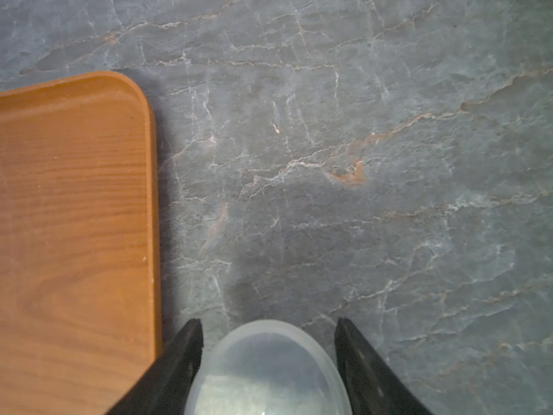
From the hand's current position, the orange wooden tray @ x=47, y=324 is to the left.
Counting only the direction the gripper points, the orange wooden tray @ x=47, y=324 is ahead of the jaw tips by 2.1 cm.
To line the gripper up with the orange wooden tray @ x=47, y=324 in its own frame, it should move 11.9 cm left and 2.3 cm down.
